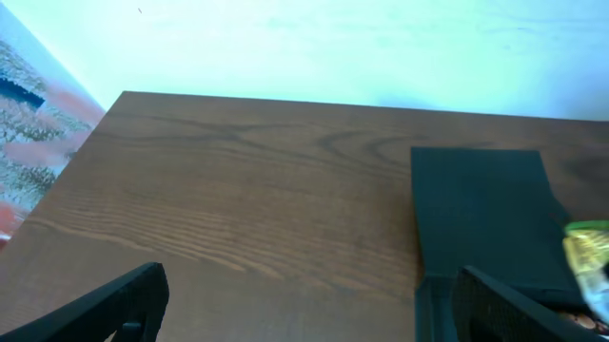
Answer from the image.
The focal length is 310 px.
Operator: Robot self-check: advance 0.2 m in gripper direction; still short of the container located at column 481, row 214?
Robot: Yes.
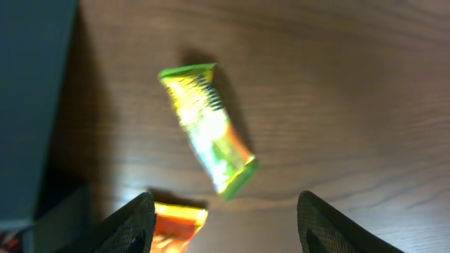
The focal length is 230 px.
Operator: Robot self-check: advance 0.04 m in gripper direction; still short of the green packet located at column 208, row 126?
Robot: Yes.
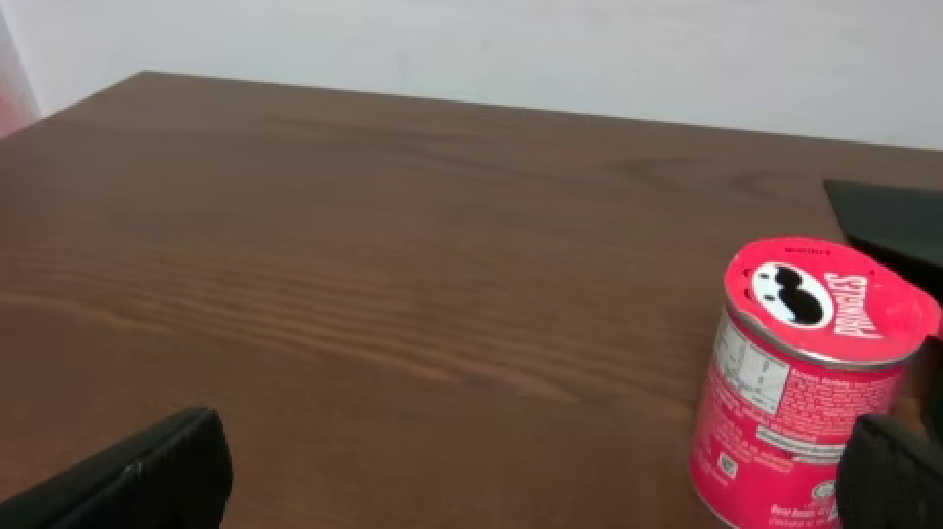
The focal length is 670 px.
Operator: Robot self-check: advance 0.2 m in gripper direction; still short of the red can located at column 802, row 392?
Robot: No.
